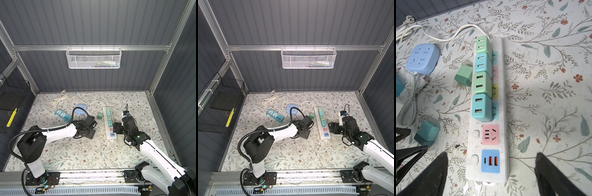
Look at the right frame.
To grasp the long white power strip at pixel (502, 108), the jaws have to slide right.
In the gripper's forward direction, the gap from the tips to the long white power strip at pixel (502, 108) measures 12.4 cm.
